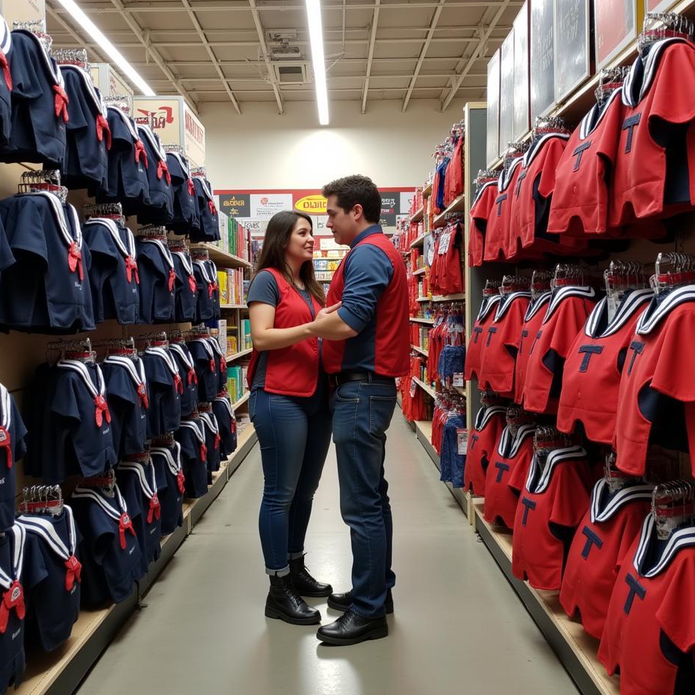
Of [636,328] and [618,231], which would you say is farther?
[618,231]

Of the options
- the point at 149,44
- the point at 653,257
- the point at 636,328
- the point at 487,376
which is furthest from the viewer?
the point at 149,44

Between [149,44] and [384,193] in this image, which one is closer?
[149,44]

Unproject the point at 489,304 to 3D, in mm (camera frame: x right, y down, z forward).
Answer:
(720, -219, 3273)

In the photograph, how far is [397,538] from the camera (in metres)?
3.78

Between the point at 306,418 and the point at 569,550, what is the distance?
3.69 ft

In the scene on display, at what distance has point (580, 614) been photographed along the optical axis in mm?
2285

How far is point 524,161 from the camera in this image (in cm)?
263

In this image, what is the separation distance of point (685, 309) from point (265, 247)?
5.62ft

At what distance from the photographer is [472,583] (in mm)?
3123

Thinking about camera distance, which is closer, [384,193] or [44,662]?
[44,662]

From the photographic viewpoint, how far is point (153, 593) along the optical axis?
120 inches

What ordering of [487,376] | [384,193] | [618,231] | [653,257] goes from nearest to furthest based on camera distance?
[618,231] → [653,257] → [487,376] → [384,193]

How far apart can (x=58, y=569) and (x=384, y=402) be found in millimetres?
1252

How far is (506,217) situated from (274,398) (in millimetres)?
1286

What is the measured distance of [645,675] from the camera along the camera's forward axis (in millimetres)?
1628

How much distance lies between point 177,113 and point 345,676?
3504mm

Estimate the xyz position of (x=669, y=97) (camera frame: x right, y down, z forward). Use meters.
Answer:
(0.75, -0.59, 1.51)

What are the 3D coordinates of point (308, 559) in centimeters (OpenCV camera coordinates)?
(-21, 114, 346)

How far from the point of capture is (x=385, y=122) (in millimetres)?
12649

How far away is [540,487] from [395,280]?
98 centimetres

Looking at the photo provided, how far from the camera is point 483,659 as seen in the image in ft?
7.94

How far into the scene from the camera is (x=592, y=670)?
2.03 meters
